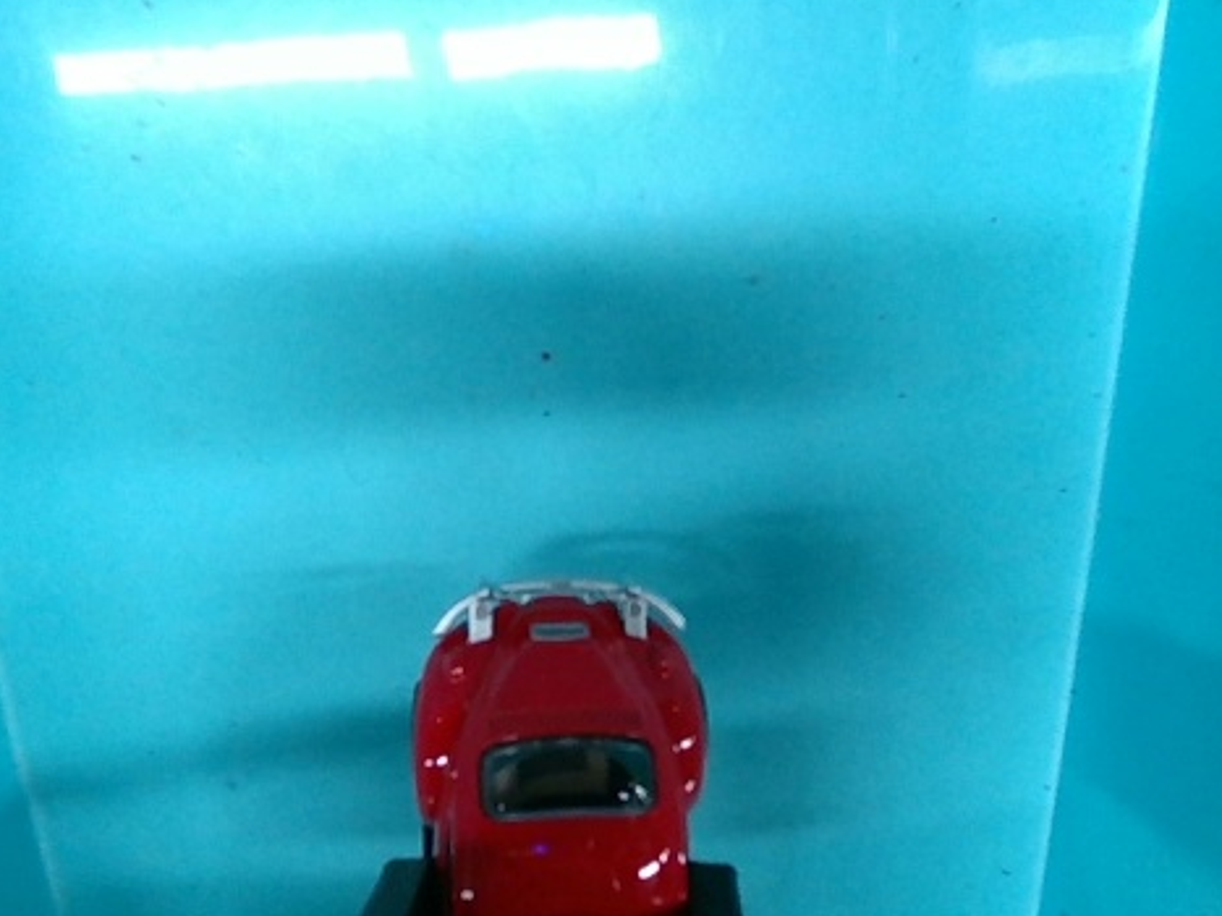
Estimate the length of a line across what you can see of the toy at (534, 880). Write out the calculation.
Physical size ≈ 3.4 cm
Edge pixels: (440, 880), (686, 880)
Size in pixels = 686 - 440 = 246 px
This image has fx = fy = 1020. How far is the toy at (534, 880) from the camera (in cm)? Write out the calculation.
Depth = focal length · physical size / size in pixels = 1020 · 3.4 / 246 = 14.1 cm
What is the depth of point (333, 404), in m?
0.183
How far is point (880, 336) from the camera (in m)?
0.190
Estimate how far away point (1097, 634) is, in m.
0.204
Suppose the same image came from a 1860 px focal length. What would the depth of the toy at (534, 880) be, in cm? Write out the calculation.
Depth = focal length · physical size / size in pixels = 1860 · 3.4 / 246 = 25.7 cm
